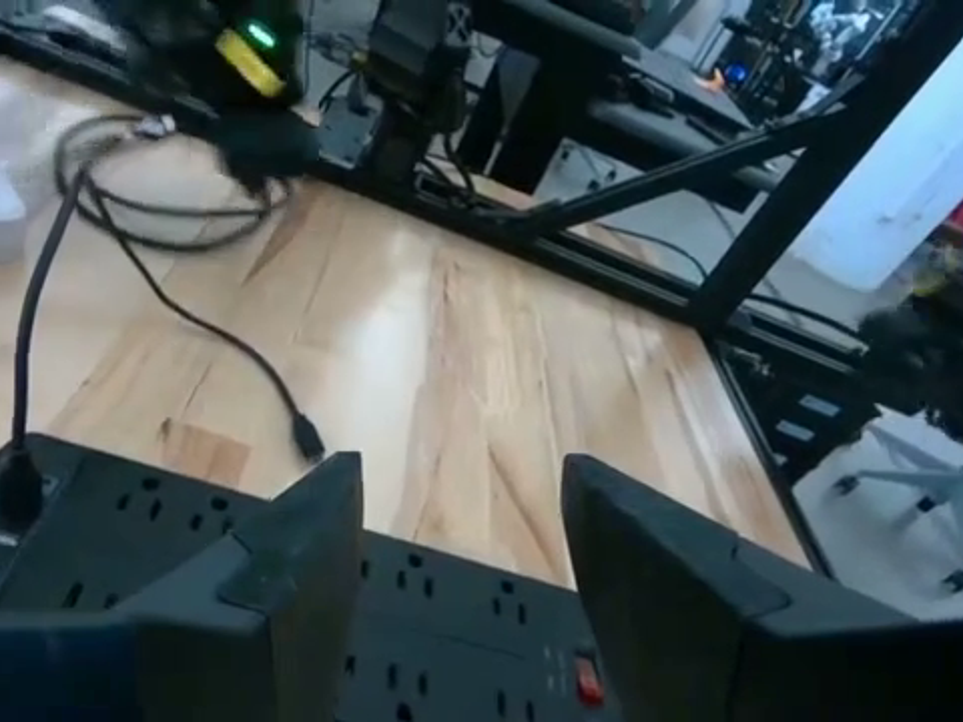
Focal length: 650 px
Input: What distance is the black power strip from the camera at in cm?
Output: 27.9 cm
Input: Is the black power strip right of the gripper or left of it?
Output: right
